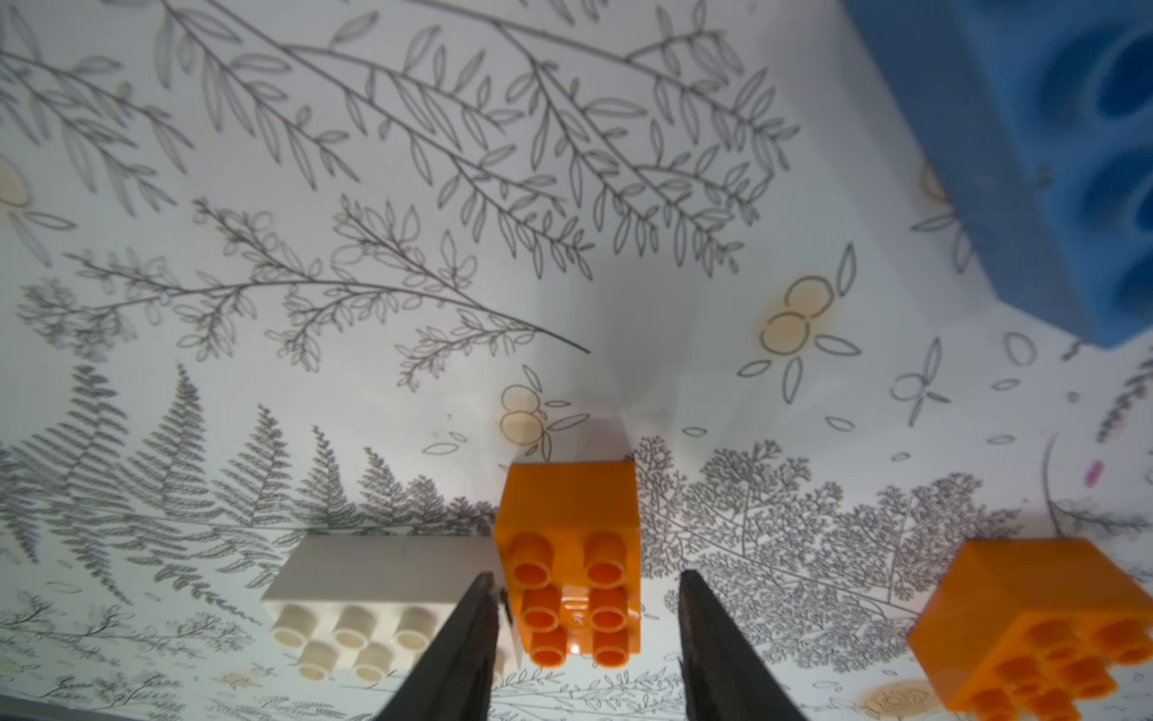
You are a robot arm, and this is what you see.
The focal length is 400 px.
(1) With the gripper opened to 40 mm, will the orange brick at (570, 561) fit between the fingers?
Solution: Yes
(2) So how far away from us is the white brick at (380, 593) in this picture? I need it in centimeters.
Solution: Looks like 10.3 cm.
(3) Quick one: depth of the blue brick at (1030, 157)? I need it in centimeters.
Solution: Roughly 5.1 cm.
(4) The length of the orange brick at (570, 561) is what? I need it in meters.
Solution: Estimated 0.046 m.
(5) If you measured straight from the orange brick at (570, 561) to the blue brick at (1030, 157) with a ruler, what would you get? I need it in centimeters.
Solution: The distance is about 9.6 cm.
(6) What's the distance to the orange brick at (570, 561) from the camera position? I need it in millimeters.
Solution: I'd estimate 89 mm.
